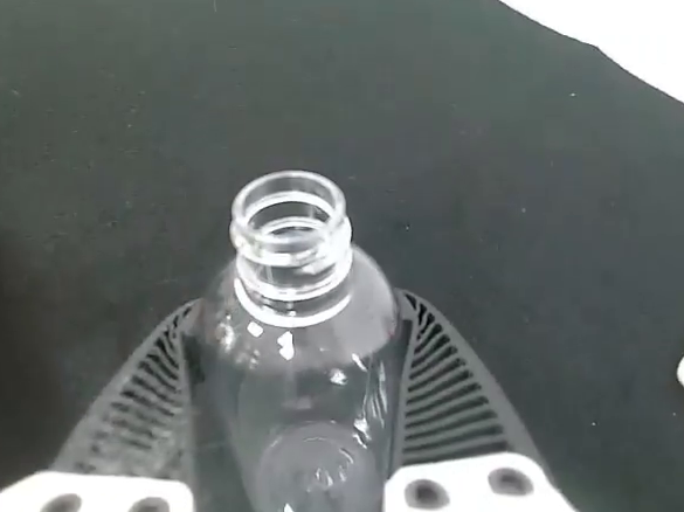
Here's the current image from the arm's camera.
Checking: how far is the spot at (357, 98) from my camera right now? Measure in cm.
around 32.7 centimeters

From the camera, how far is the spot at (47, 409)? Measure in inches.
around 8.1 inches

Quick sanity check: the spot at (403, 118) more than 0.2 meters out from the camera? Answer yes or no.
yes

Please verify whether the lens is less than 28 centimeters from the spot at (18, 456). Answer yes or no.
yes

